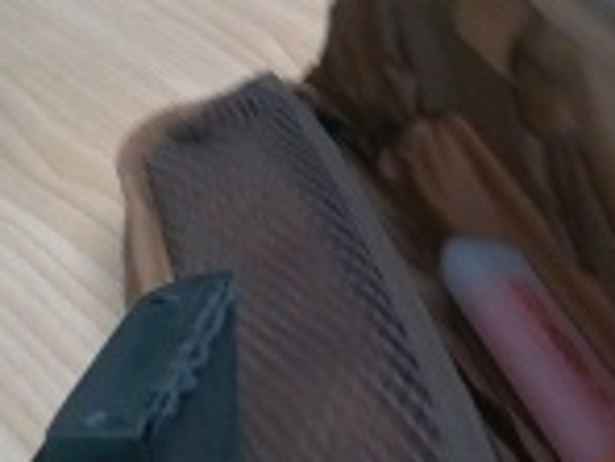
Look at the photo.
the surface at (608, 422) depth value: 0.20 meters.
distance camera to the surface at (222, 164): 0.25 meters.
the surface at (496, 77) distance from viewpoint: 0.22 meters.
the surface at (509, 251) observed depth: 0.25 meters.
farther item, the surface at (376, 160) vs the surface at (442, 459): The surface at (376, 160).
depth reading for the surface at (351, 368): 0.18 meters.
